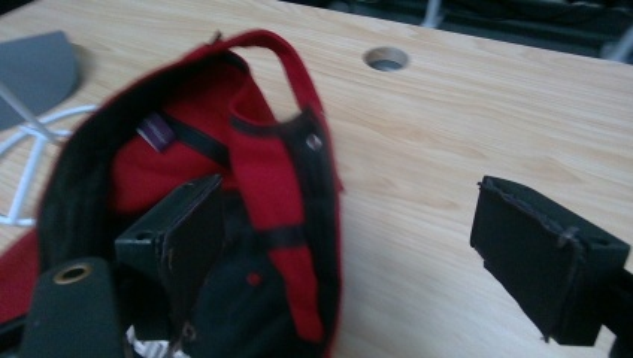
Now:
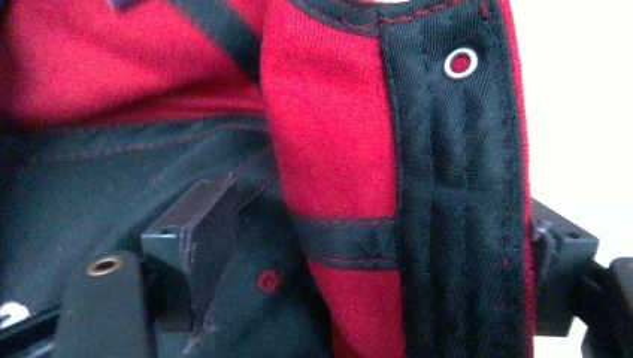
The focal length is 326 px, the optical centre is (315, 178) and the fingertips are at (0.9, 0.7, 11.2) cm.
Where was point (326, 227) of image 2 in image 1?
[272, 233]
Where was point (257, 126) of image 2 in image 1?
[236, 195]
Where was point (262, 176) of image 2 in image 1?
[242, 218]
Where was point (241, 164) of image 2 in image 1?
[230, 214]
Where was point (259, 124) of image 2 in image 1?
[237, 194]
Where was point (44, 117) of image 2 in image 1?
[129, 209]
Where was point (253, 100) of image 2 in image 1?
[232, 182]
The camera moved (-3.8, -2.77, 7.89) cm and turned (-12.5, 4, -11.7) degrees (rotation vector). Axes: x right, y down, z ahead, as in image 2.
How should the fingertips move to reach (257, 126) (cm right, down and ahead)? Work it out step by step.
Same point in image 1: (236, 195)
Lens distortion: small
Without the rotation = (236, 195) rotated by (12.5, -4, 11.7) degrees = (215, 104)
Parallax in x = 215 - 257 = -42 px
Pixels from centre = 215 - 315 = -100 px
Depth = (focal length × move right - pixels from centre × move ahead) / parallax = (326 × (-3.8) - (-100) × 7.89) / (-42) = (-1238.8 - (-789)) / (-42) = -449.8 / (-42) = 10.7 cm
Right of the camera = (x - centre x) × depth / focal length = (257 - 315) × 10.7 / 326 = -1.9 cm
Down from the camera = (y - centre y) × depth / focal length = (126 - 178) × 10.7 / 326 = -1.7 cm
Offset = (right, down, depth) - fingertips = (-1.9, -1.7, 10.7) - (0.9, 0.7, 11.2) = (-2.8, -2.4, -0.5) cm
Would closing now pinch that exact spot? no
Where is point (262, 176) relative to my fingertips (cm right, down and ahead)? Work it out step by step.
Same point in image 1: (242, 218)
Lens distortion: small
Without the rotation = (242, 218) rotated by (12.5, -4, 11.7) degrees = (218, 129)
Parallax in y = 129 - 176 = -47 px
Pixels from centre = 129 - 178 = -49 px
Depth = (focal length × move down - pixels from centre × move ahead) / parallax = (326 × (-2.77) - (-49) × 7.89) / (-47) = (-903.02 - (-386.61)) / (-47) = -516.41 / (-47) = 11.0 cm
Right of the camera = (x - centre x) × depth / focal length = (262 - 315) × 11.0 / 326 = -1.8 cm
Down from the camera = (y - centre y) × depth / focal length = (176 - 178) × 11.0 / 326 = -0.1 cm
Offset = (right, down, depth) - fingertips = (-1.8, -0.1, 11.0) - (0.9, 0.7, 11.2) = (-2.7, -0.8, -0.2) cm
Would closing now pinch that exact spot? maybe
